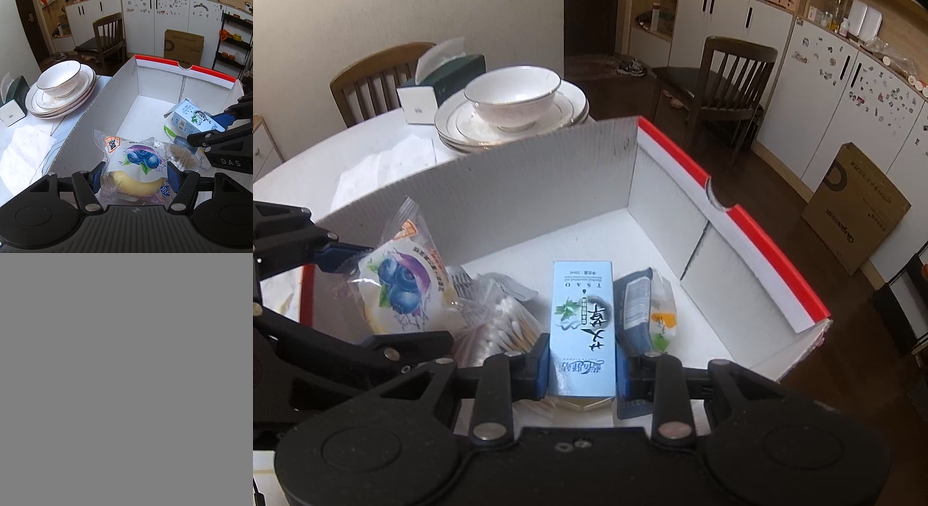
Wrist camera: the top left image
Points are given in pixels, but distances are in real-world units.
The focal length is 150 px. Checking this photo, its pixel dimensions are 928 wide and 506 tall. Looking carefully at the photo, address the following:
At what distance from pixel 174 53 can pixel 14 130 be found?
1.667m

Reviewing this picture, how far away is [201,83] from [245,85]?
1.810 metres

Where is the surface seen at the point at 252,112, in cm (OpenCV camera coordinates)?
(14.3, -1.7, 11.9)

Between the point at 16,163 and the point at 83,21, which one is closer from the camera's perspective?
the point at 16,163

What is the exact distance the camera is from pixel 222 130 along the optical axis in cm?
15.8

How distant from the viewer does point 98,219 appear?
51 mm

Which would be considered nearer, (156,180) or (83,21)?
(156,180)

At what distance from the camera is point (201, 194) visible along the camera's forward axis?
188mm

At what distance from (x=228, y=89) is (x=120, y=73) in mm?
207

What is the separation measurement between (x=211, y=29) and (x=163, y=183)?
5.755 feet

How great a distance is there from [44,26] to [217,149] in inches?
124.18

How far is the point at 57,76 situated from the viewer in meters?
0.327

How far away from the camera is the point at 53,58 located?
7.807 feet

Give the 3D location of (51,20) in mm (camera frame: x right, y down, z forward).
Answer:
(-1437, -1971, 1909)

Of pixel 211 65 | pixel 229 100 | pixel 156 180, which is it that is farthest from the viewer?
pixel 211 65

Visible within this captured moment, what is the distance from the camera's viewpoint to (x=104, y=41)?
1.325 metres

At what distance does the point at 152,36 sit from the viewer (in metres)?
1.566

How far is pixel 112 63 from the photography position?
6.176 ft

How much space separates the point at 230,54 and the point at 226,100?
5.187 ft

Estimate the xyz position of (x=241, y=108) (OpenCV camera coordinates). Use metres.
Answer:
(0.135, -0.022, 0.132)

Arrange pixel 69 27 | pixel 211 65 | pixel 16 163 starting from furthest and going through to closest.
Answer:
pixel 69 27 > pixel 211 65 > pixel 16 163

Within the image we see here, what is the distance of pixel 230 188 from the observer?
68 millimetres
